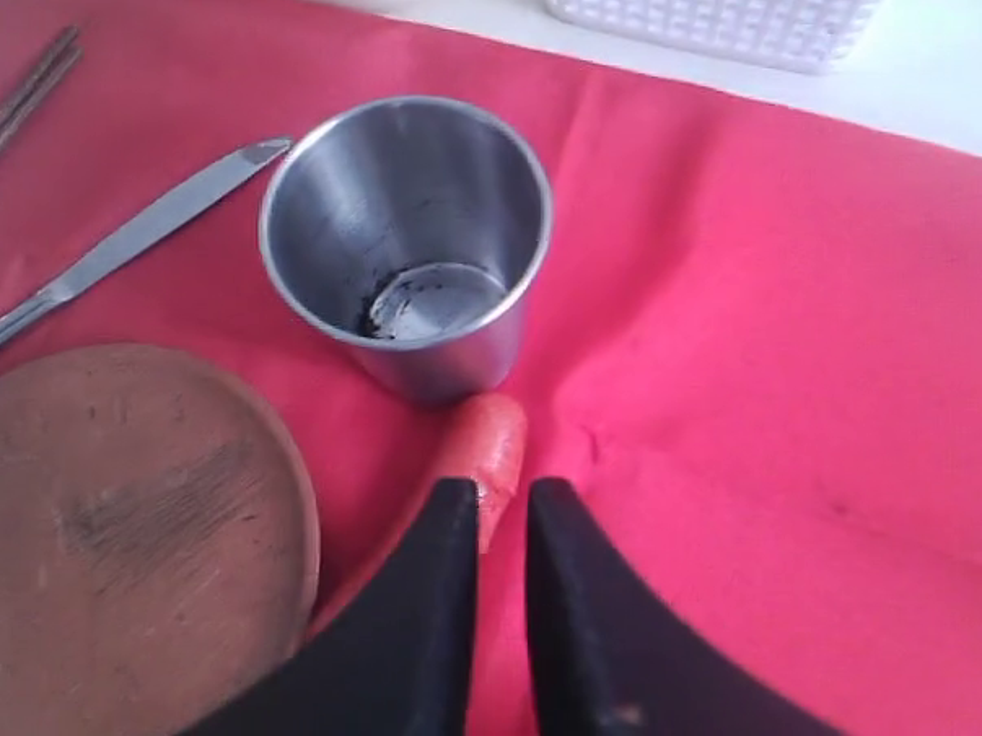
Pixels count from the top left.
Determine the axial distance between the fingertips and the basket located at (797, 12). Tell me briefly. -> About 8.2 in, forward only.
teleop check: sideways distance from claw to the basket located at (797, 12)? Tell me briefly. -> That's 4.2 in to the right.
In the tool frame, what's the up-or-down component of the offset to the basket located at (797, 12) from the tool axis? Tell me briefly. -> 2.9 in up relative to the gripper axis.
